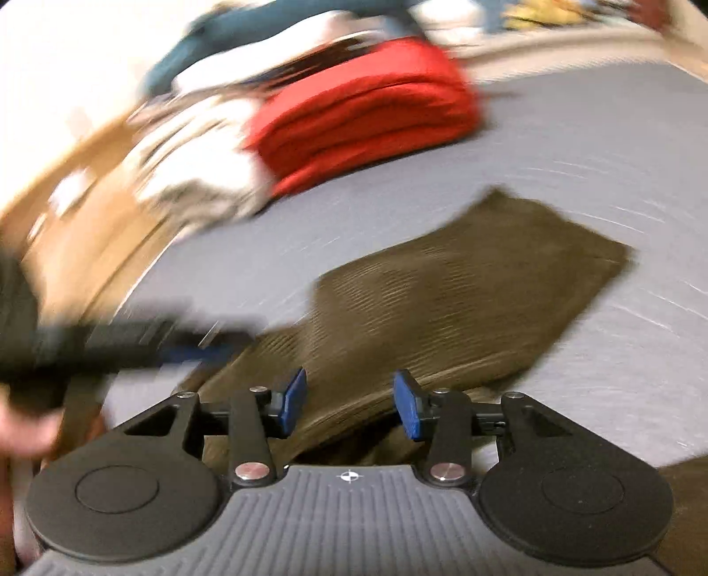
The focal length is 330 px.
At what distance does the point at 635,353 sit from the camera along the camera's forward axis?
0.220 metres

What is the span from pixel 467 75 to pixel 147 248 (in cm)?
141.9

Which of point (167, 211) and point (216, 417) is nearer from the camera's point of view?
point (216, 417)

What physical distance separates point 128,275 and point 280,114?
87.3 centimetres

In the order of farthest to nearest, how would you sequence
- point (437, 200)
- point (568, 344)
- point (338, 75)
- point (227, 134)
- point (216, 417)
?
point (227, 134), point (338, 75), point (437, 200), point (568, 344), point (216, 417)

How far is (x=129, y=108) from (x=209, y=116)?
0.844 meters

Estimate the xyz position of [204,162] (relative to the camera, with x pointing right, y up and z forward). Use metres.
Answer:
(-0.472, 0.433, 0.901)

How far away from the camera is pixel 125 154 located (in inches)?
41.35

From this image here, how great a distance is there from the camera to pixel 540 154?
510 millimetres

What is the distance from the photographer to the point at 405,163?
0.737m

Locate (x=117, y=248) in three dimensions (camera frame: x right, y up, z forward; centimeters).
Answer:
(-92.2, 20.1, 104.2)

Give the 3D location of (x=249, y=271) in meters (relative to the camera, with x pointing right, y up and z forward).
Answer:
(-0.226, 0.063, 0.692)

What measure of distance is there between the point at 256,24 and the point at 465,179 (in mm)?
821

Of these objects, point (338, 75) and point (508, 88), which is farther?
point (508, 88)

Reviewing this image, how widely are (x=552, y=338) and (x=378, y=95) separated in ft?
1.984

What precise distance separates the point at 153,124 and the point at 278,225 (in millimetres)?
669

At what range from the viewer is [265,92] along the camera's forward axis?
78.3cm

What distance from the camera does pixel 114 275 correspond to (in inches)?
40.41

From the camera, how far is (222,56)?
0.783 metres

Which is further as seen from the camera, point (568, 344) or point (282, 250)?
point (282, 250)

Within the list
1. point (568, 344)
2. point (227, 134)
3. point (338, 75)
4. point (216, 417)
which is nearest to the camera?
point (216, 417)

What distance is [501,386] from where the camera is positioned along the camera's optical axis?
10.79 inches

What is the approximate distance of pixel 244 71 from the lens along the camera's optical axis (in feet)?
2.460
